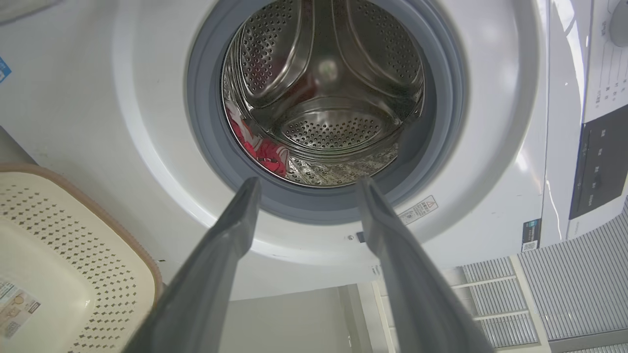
quick check: the spot at pixel (395,256) or the spot at pixel (61,266) closer to cam? spot at pixel (395,256)
Range to the spot at pixel (401,243)? Measure in centimeters. Just the number. 7.3
Which of the spot at pixel (449,118) or the spot at pixel (115,214) is the shorter distance from the camera? spot at pixel (449,118)
What's the camera depth reading for the spot at pixel (507,33)? Measure in centimeters. Just the number. 23.7
What's the straight distance from the spot at pixel (507,33) over to the spot at pixel (61,266)? Measure in centimeters. Just the number. 69.1
the depth at the spot at pixel (417,159)? Measure in centimeters. Just the number. 32.8
